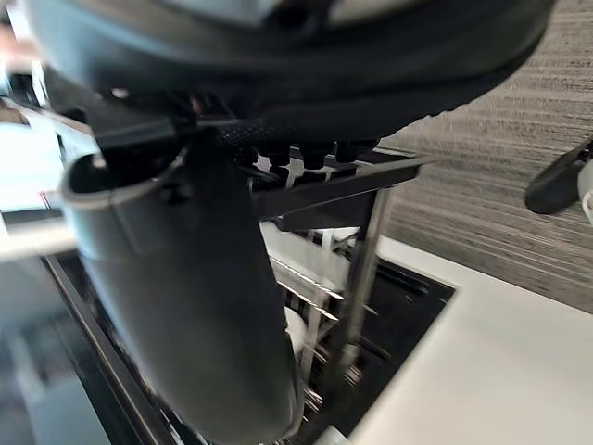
The distance between the lens and the point at (248,166) is 0.091 metres.
In camera coordinates, the point at (224,151) has a depth of 0.057 metres.
Of the two, the point at (504,83) and the point at (110,42), the farther is the point at (504,83).
Behind the point at (216,346), at a greater camera distance, sits the point at (526,189), by 0.466 metres.
From the point at (526,189) to the point at (122,402) it is 0.689 metres.
From the lens, the point at (122,402) is about 0.258 metres away.
A string stretched from the point at (216,346) to the point at (248,166) would measure 0.056 metres.
